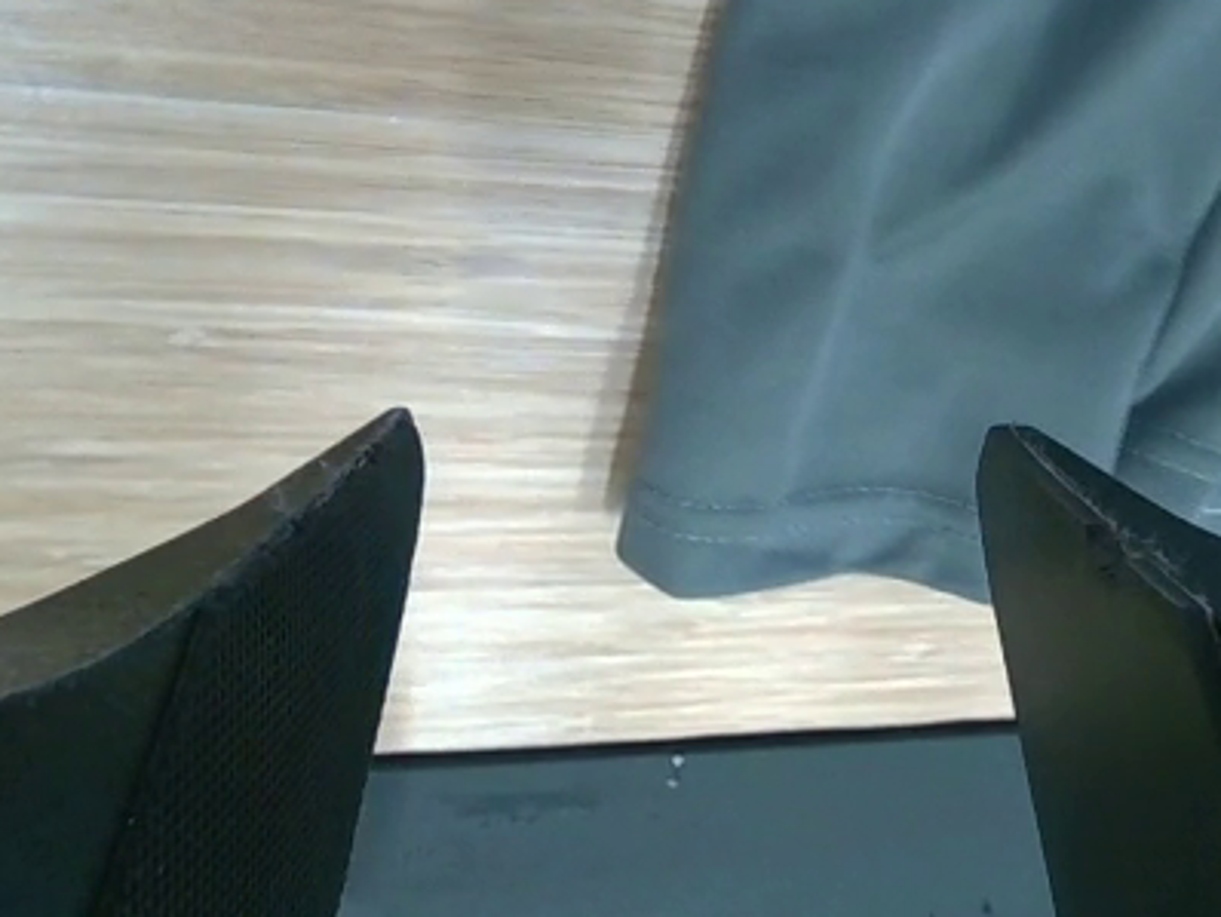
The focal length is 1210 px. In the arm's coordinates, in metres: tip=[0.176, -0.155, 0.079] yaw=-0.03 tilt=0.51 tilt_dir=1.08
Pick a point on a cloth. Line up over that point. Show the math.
Cloth: at (1213, 65)
Where the gripper would land: (614, 247)
Gap right in the picture ≈ 0.103 m
Gap up in the picture ≈ 0.030 m
Picture right, in the arm's axes = (cos(yaw), sin(yaw)) = (cos(-0.03), sin(-0.03)) = (1.000, -0.030)
Picture up, in the arm's axes = (-sin(yaw), cos(yaw)) = (0.030, 1.000)
Move = gap right · picture right + gap up · picture up = 0.103 · (1.000, -0.030) + 0.030 · (0.030, 1.000) = (0.104, 0.027) m
New position = tip + move = (0.176, -0.155) + (0.104, 0.027) = (0.280, -0.128) m
Distance to move = √(0.104² + 0.027²) = 0.107 m
Lined up before the move (within 0.02 m)? 0.107 ≥ 0.02, so no
